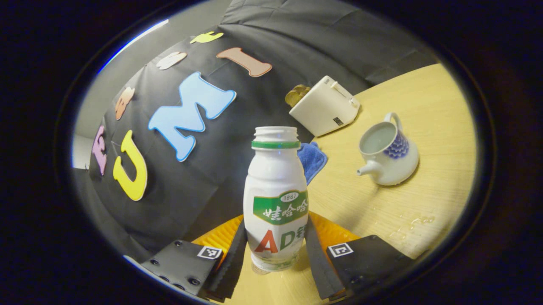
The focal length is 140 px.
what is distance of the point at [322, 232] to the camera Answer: I'd say 8.7 cm.
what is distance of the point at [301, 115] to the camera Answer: I'd say 43.2 cm.
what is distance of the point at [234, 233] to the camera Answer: I'd say 9.3 cm.
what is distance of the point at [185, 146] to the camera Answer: I'd say 42.3 cm.
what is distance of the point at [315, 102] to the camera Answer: I'd say 37.1 cm.
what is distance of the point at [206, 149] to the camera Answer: I'd say 43.9 cm.
